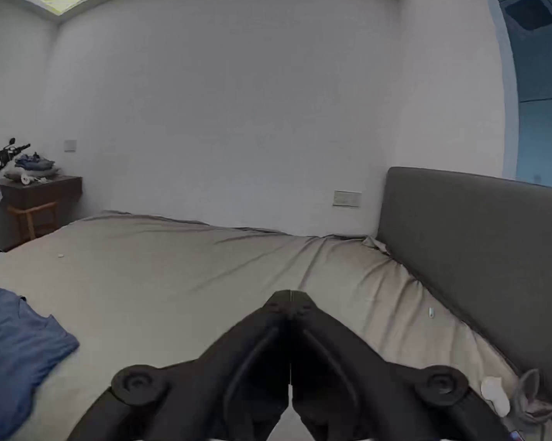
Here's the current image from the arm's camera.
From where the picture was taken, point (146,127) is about 1.2 metres away.
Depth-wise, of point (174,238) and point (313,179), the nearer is point (174,238).
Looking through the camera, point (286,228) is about 1.4 metres away.
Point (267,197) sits 1.3 metres from the camera.
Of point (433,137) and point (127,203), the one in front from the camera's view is point (433,137).
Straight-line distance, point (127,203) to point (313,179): 1.3 metres.
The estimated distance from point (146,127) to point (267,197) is 0.9 metres.
